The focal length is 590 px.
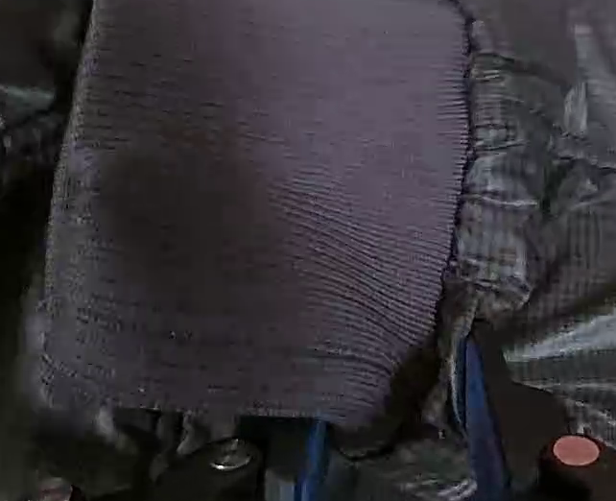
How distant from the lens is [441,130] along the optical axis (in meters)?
0.14

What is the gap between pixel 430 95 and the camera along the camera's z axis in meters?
0.14

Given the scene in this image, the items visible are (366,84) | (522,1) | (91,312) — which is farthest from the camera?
(522,1)

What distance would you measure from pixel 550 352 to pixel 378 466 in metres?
0.05

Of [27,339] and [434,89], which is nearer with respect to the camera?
[27,339]

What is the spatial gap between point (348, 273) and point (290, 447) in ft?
0.15

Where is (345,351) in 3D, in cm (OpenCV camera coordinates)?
(0.7, 2.1, 11.9)

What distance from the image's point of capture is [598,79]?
0.527ft

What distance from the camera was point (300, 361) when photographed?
0.381 feet

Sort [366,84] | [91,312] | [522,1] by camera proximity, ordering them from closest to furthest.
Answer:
1. [91,312]
2. [366,84]
3. [522,1]

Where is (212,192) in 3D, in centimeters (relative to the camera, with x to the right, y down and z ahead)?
(-1.9, -1.1, 11.7)

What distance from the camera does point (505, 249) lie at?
0.450ft

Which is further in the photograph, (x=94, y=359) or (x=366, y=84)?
(x=366, y=84)

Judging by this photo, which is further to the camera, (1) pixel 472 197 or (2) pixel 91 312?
(1) pixel 472 197

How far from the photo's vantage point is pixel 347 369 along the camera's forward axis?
11.9 centimetres

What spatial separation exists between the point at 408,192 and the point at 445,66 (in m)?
0.04

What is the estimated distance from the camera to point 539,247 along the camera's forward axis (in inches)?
5.50

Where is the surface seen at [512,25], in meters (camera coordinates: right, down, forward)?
(0.061, -0.067, 0.160)

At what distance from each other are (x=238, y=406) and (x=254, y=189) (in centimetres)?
4.3

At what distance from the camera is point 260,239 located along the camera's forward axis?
0.12 meters

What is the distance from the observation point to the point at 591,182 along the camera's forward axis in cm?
14.8

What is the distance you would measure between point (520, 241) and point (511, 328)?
0.073 feet

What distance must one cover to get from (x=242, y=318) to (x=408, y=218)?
0.04 m
